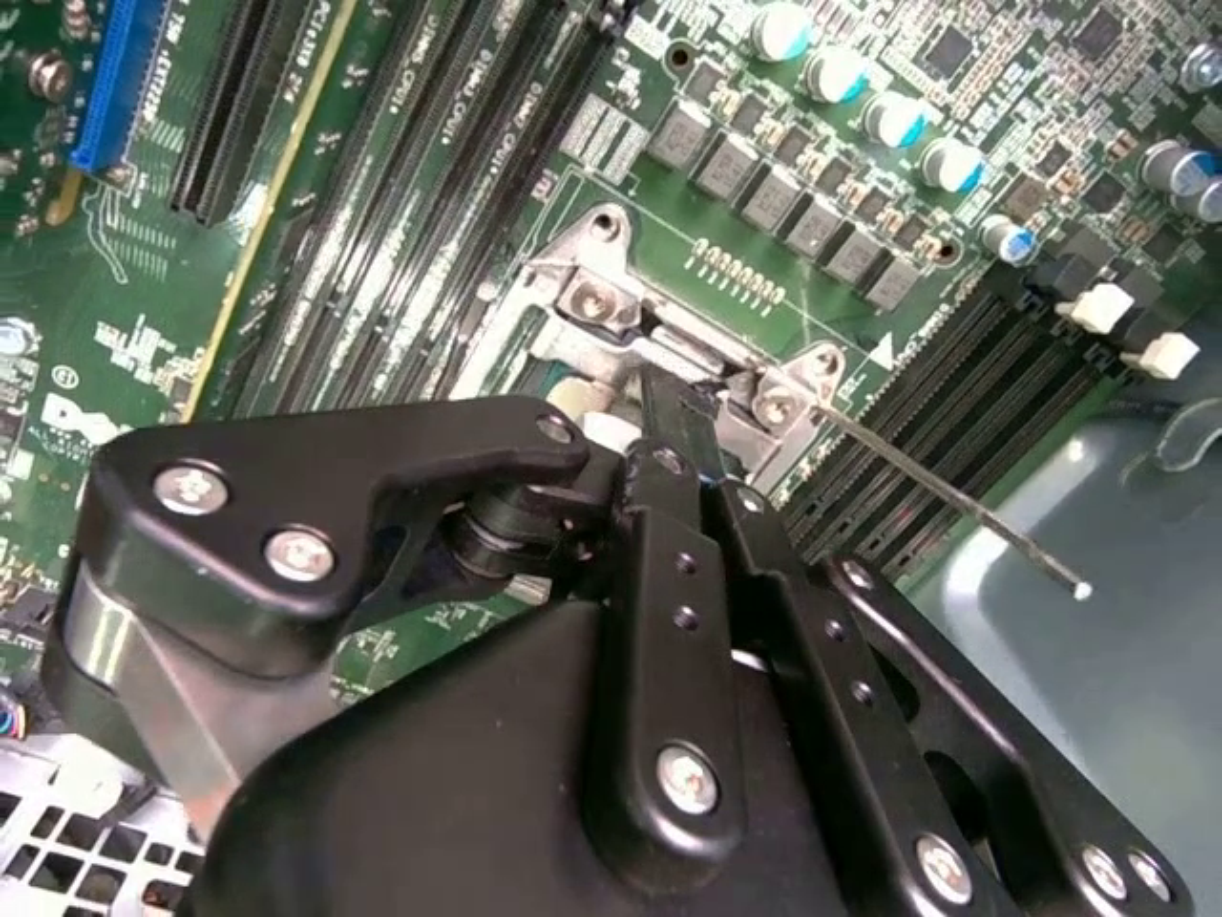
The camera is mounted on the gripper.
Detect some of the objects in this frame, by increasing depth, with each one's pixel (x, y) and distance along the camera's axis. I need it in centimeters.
1. blue expansion slot: [130, 39]; 12.2 cm
2. black expansion slot: [249, 67]; 12.4 cm
3. black memory slot: [461, 33]; 12.7 cm
4. silver cylindrical capacitor: [833, 73]; 12.9 cm
5. silver cylindrical capacitor: [892, 119]; 13.1 cm
6. black memory slot: [508, 85]; 13.2 cm
7. black expansion slot: [568, 92]; 13.4 cm
8. silver cylindrical capacitor: [949, 165]; 13.6 cm
9. silver cylindrical capacitor: [1175, 169]; 13.8 cm
10. silver cylindrical capacitor: [1205, 205]; 14.1 cm
11. silver cylindrical capacitor: [1007, 239]; 14.3 cm
12. green motherboard: [963, 228]; 15.0 cm
13. black expansion slot: [1003, 371]; 16.3 cm
14. black memory slot: [944, 423]; 16.9 cm

